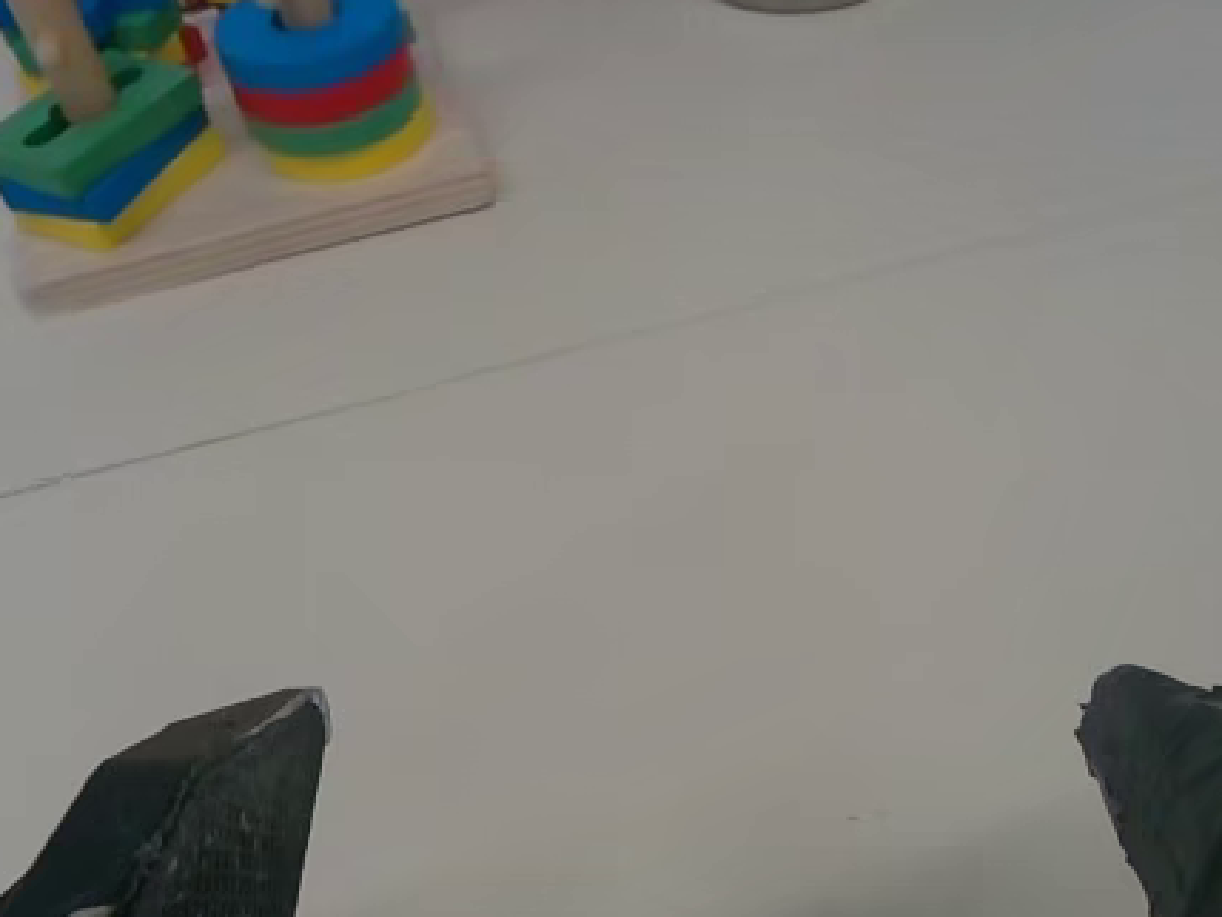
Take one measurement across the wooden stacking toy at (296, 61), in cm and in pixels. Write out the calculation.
True size ≈ 4.7 cm
Edge pixels: (229, 81), (407, 29)
Apparent size = √((407 − 229)² + (81 − 29)²) = 185 px
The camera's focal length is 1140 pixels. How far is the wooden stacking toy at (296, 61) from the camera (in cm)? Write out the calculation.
Distance from the camera = focal length × true size ÷ apparent size = 1140 × 4.7 ÷ 185 = 29.0 cm
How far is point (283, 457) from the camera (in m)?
0.26
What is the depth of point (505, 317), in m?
0.28
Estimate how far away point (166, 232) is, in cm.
29.6
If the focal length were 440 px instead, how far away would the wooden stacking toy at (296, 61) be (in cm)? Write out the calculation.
Distance from the camera = focal length × true size ÷ apparent size = 440 × 4.7 ÷ 185 = 11.2 cm
